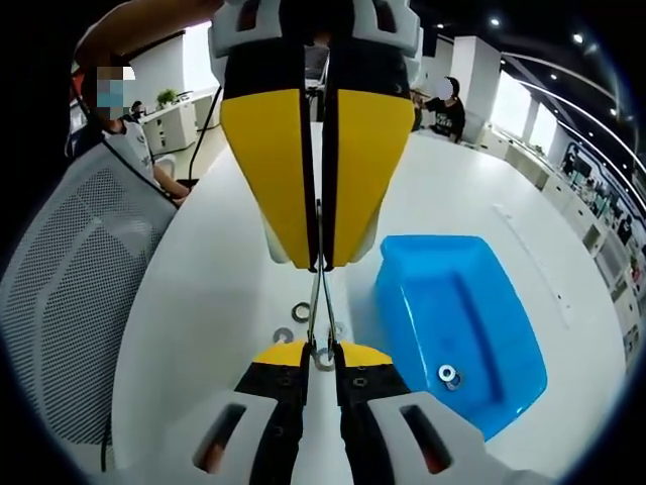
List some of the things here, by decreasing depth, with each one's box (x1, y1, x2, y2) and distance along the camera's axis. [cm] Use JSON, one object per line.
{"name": "white cabinet", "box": [192, 94, 221, 130], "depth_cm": 270.0}
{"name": "white cabinet", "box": [140, 101, 197, 155], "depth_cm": 223.0}
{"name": "metal washer", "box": [335, 321, 346, 340], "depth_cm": 16.5}
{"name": "blue plastic bin", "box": [375, 235, 547, 440], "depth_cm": 16.3}
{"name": "metal washer", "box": [273, 327, 294, 344], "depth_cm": 15.8}
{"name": "metal washer", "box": [438, 365, 456, 383], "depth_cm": 13.2}

